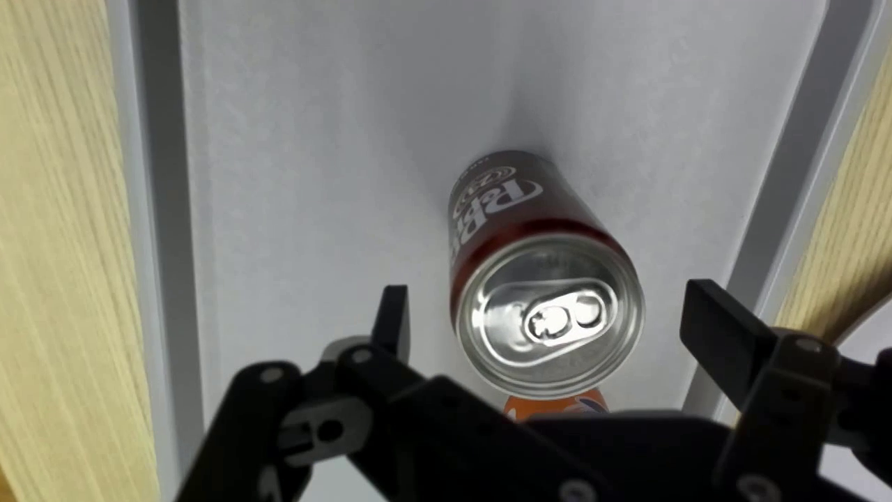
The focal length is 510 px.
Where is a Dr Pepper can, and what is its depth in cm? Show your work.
Position in the image: (546, 297)
Opposite edges: (458, 337), (598, 222)
Span in pixels = √((598 − 458)² + (337 − 222)²) = 181 px
Actual span ≈ 5.2 cm
Distance = focal length × actual span / span in pixels = 510 × 5.2 / 181 = 14.7 cm
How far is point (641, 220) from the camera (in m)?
0.24
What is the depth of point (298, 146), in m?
0.23
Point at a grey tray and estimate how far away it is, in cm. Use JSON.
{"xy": [314, 110], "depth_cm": 22.6}
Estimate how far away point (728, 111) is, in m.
0.23
